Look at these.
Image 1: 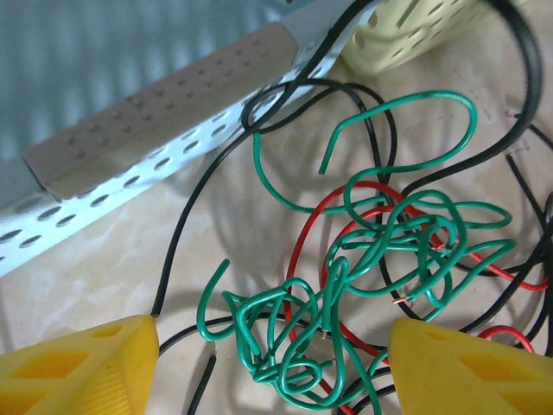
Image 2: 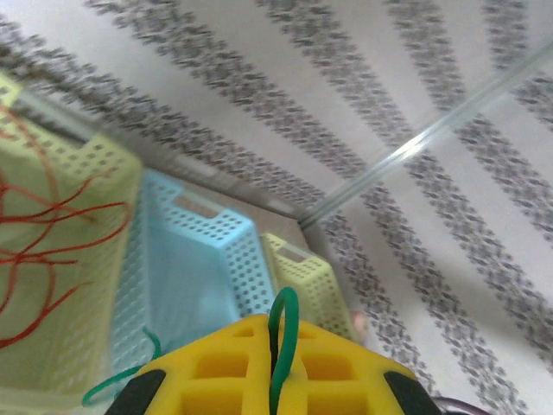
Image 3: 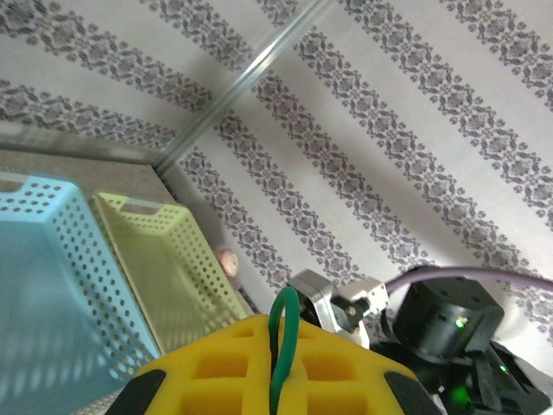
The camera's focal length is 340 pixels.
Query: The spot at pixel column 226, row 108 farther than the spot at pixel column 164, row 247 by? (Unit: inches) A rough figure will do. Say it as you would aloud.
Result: seven inches
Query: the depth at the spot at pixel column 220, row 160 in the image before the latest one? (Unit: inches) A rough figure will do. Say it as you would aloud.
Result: twenty-six inches
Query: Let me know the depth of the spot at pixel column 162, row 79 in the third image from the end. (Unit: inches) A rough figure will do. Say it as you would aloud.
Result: four inches
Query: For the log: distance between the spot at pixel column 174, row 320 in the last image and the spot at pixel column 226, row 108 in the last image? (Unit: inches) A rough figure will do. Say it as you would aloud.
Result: twenty inches
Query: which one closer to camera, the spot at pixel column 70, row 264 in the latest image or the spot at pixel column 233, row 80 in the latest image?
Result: the spot at pixel column 70, row 264 in the latest image
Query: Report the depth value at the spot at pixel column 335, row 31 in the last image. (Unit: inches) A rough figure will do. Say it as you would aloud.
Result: twenty-nine inches
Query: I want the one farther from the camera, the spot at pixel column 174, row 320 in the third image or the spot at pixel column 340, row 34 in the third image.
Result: the spot at pixel column 340, row 34 in the third image
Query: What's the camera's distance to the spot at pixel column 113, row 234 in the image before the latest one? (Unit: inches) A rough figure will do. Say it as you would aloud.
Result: thirteen inches
